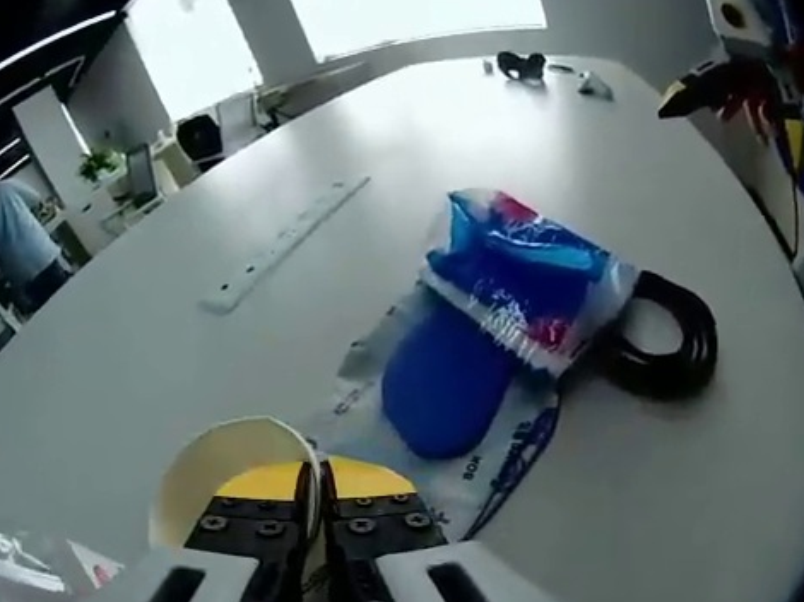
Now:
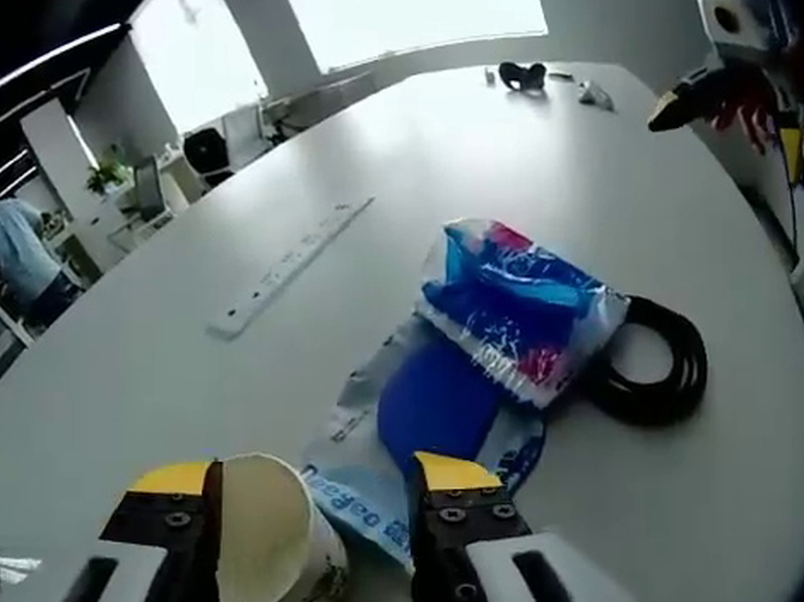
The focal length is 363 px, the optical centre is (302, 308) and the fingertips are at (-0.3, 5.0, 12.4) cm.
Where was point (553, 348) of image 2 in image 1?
[564, 317]
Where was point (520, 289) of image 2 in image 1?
[530, 254]
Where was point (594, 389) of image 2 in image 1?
[606, 362]
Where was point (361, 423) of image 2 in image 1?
[364, 394]
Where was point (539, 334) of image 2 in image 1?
[549, 303]
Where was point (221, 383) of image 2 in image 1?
[215, 357]
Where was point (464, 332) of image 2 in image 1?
[471, 300]
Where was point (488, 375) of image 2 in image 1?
[498, 343]
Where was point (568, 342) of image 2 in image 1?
[581, 309]
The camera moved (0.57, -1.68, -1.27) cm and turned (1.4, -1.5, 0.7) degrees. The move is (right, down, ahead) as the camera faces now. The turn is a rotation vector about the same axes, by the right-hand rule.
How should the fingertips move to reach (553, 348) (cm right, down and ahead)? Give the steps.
Match in image 1: (564, 317)
Lens distortion: too large to triangulate
Depth ≈ 16.9 cm
Right of the camera ≈ 14.2 cm
Down from the camera ≈ 2.3 cm
Offset = (right, down, depth) - fingertips = (14.2, 2.3, 16.9) - (-0.3, 5.0, 12.4) = (14.5, -2.7, 4.5) cm
Between the fingers? no
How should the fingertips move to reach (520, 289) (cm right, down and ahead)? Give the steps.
Match in image 1: (530, 254)
Lens distortion: too large to triangulate
Depth ≈ 19.2 cm
Right of the camera ≈ 13.2 cm
Down from the camera ≈ -1.1 cm
Offset = (right, down, depth) - fingertips = (13.2, -1.1, 19.2) - (-0.3, 5.0, 12.4) = (13.5, -6.1, 6.8) cm
Between the fingers? no
